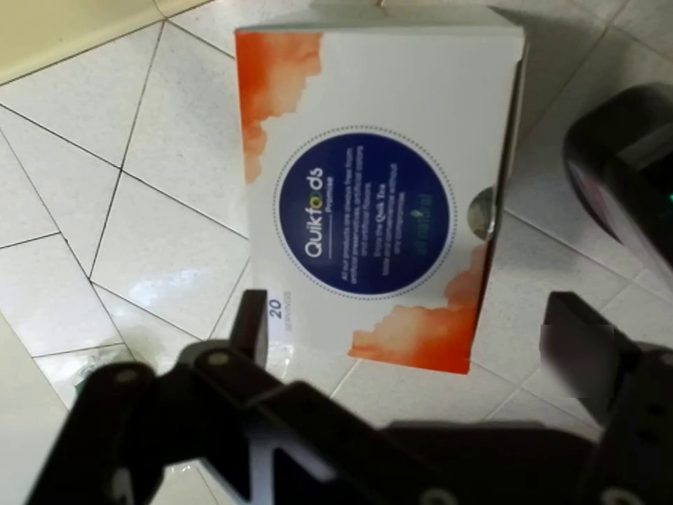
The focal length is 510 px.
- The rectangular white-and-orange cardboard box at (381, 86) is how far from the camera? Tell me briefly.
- Along the camera's viewing axis, the rectangular white-and-orange cardboard box at (381, 86) is 6.8 inches out.
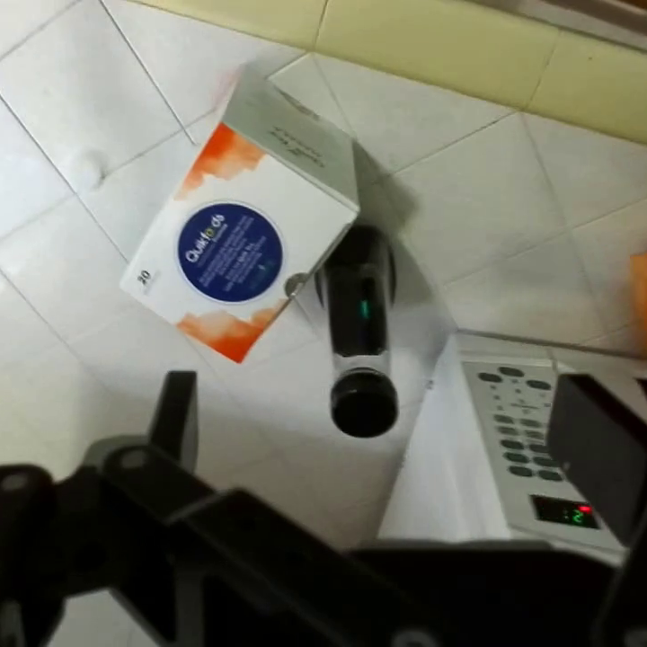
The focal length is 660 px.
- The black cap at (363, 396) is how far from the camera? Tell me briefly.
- Along the camera's viewing axis, the black cap at (363, 396) is 15.1 inches out.
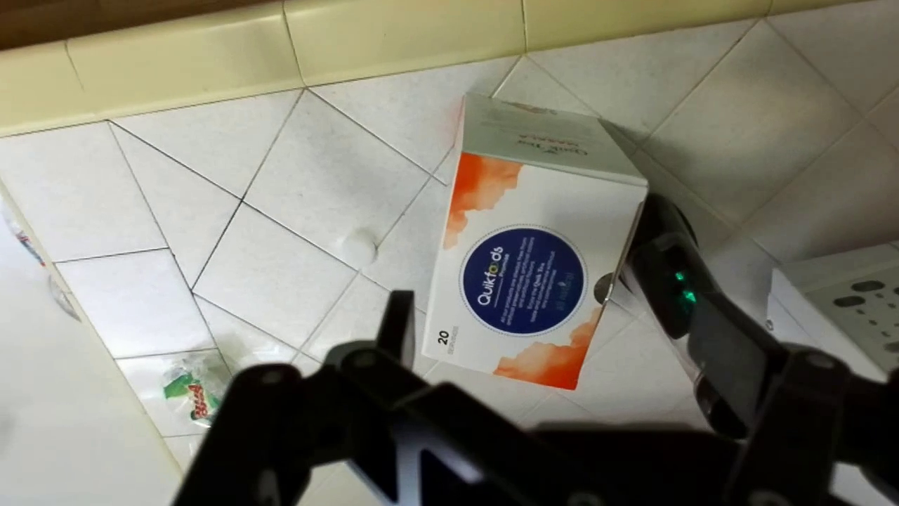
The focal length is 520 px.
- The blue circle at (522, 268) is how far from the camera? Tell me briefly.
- Along the camera's viewing axis, the blue circle at (522, 268) is 10.8 inches out.
